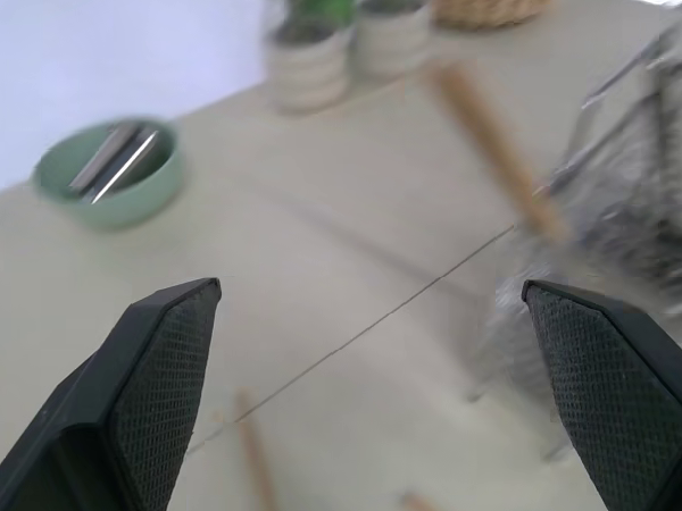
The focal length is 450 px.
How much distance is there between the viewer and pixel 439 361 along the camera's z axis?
30.6cm

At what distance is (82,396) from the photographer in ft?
0.193

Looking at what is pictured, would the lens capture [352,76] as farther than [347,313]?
Yes

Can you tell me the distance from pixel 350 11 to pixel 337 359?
16.27 inches

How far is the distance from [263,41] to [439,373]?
1.356 feet

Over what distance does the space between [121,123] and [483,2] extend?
49.0 cm

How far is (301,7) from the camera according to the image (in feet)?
1.583

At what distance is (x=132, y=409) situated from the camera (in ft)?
0.202

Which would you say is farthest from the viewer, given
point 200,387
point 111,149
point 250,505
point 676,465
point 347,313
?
point 111,149

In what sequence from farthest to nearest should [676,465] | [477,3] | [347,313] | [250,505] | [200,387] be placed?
[477,3] → [347,313] → [250,505] → [200,387] → [676,465]

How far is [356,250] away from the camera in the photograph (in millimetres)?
380

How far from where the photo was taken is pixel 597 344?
0.252 feet

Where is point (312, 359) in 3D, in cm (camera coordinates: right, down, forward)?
(-2.0, 7.3, 31.4)

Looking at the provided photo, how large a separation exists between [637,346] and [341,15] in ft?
1.744

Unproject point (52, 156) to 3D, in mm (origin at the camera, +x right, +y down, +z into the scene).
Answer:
(-281, -97, 434)

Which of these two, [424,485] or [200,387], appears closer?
[200,387]

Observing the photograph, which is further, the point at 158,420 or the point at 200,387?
the point at 200,387

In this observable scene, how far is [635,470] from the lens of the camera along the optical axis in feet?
0.219

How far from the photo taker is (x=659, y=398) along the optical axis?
62 mm

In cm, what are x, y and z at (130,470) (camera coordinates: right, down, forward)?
(-2.9, 2.9, 6.0)

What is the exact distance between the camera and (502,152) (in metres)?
0.160

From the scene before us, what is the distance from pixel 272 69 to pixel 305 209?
20.3cm

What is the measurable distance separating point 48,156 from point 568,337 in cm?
49.0
